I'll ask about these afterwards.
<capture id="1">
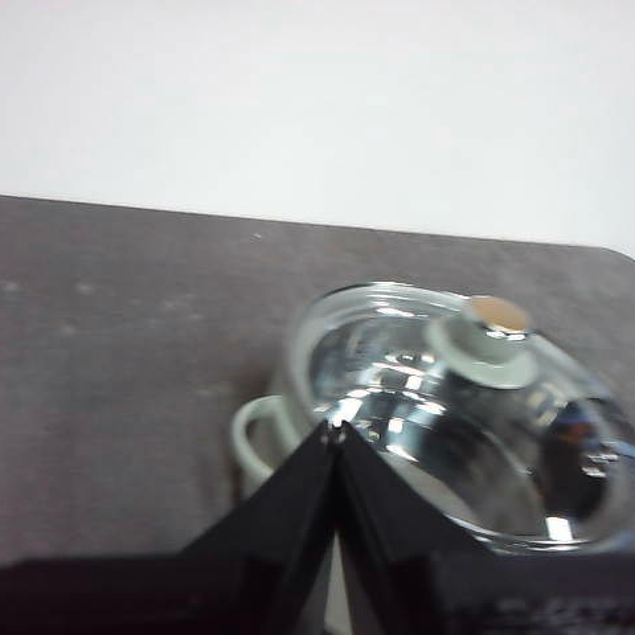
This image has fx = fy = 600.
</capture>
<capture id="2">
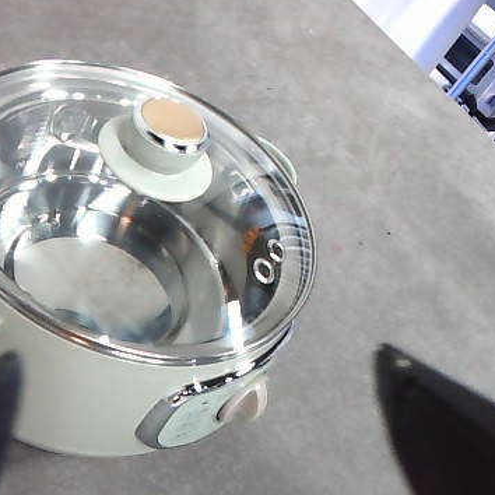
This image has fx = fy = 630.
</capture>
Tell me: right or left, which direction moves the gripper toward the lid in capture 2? Left
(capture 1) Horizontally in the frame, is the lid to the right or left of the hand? Right
